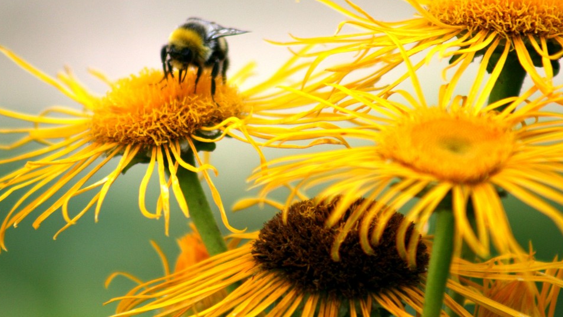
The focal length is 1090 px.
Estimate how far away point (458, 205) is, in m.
0.15
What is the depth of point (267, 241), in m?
0.19
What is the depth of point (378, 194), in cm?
16.1
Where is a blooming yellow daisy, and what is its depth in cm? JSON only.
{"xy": [124, 139], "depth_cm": 21.1}
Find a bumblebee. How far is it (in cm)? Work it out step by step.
Pixel: (198, 50)
Edges: (163, 61), (247, 32)
Size in pixels = √((247 - 163)² + (61 - 32)²) = 89 px
Real size ≈ 2.0 cm
Depth = focal length · real size / size in pixels = 1090 · 2.0 / 89 = 24.5 cm
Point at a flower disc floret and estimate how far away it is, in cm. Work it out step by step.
Pixel: (160, 110)
Edges: (91, 118), (241, 100)
Size in pixels = √((241 - 91)² + (118 - 100)²) = 151 px
Real size ≈ 3.0 cm
Depth = focal length · real size / size in pixels = 1090 · 3.0 / 151 = 21.7 cm
